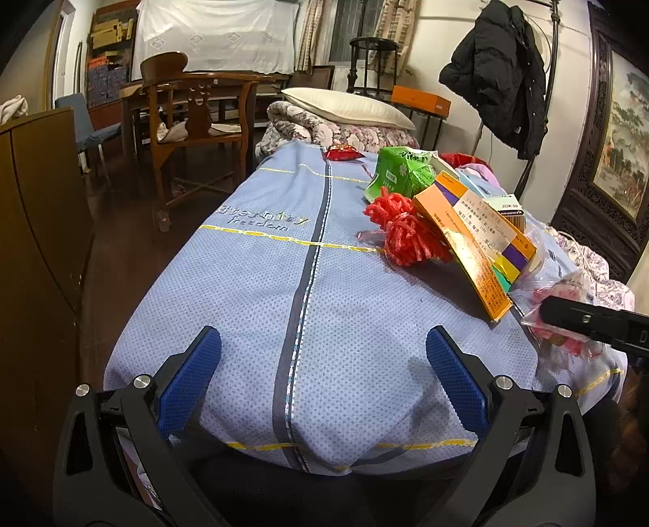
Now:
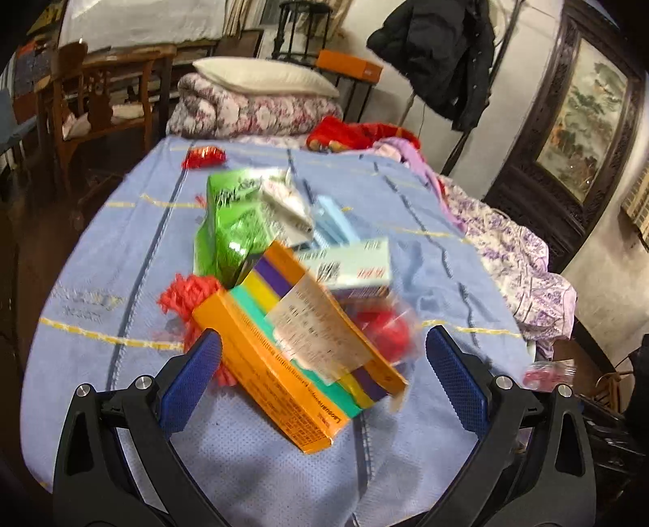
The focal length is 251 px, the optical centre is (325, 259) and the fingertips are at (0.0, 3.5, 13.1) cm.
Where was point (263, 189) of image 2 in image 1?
[432, 156]
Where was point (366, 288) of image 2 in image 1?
[509, 211]
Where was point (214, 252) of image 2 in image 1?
[404, 186]
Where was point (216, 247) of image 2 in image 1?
[407, 181]
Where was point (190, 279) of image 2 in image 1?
[391, 196]
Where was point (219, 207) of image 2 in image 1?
[403, 160]
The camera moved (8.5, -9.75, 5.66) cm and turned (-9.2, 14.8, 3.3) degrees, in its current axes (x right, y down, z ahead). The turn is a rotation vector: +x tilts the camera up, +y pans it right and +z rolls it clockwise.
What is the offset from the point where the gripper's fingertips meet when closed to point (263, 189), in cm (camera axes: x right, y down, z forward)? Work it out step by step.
Match in image 1: (432, 156)
Lens distortion: too large to triangulate
Estimated depth ≈ 16.8 cm
Right of the camera ≈ -4.4 cm
Down from the camera ≈ -4.9 cm
Offset = (right, down, depth) - fingertips = (-4.4, -4.9, 16.8) - (0.0, 3.5, 13.1) = (-4.4, -8.4, 3.7) cm
Between the fingers? no
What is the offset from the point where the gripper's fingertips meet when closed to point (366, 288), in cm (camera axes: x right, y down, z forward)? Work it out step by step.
Match in image 1: (509, 211)
Lens distortion: too large to triangulate
Estimated depth ≈ 14.1 cm
Right of the camera = (x - centre x) · depth / focal length = (366 - 325) · 14.1 / 251 = 2.3 cm
Down from the camera = (y - centre y) · depth / focal length = (288 - 259) · 14.1 / 251 = 1.6 cm
Offset = (right, down, depth) - fingertips = (2.3, 1.6, 14.1) - (0.0, 3.5, 13.1) = (2.3, -1.9, 1.0) cm
Between the fingers? maybe
